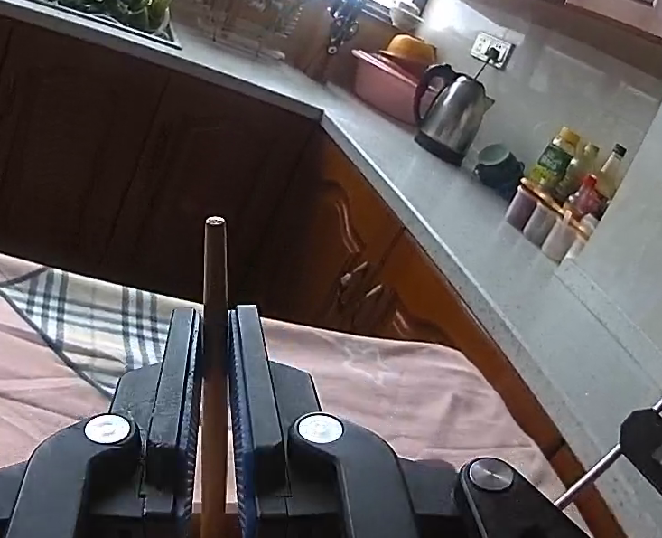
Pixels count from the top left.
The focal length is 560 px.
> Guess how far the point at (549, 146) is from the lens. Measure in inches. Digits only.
50.4
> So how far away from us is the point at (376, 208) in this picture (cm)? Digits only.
99.6
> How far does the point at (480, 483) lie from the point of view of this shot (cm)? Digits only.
7.8
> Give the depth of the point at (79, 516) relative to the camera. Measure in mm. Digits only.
62
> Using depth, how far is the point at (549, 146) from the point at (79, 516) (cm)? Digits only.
138.3
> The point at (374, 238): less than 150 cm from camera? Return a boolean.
True
